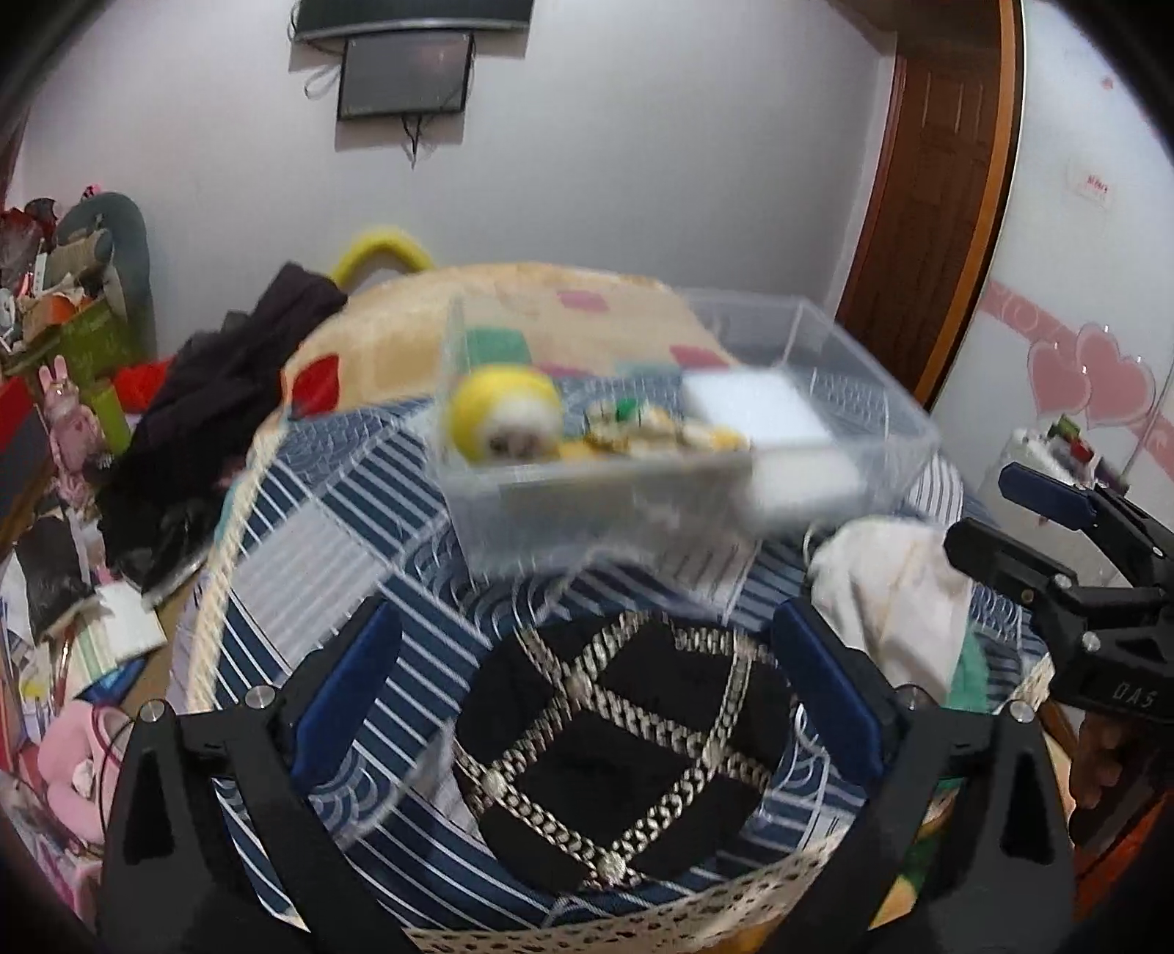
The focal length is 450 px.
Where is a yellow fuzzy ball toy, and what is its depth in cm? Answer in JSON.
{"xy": [503, 415], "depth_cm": 17.4}
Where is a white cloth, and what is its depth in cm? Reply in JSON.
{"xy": [886, 588], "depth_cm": 16.6}
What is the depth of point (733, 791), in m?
0.109
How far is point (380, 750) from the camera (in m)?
0.139
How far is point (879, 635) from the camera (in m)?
0.155
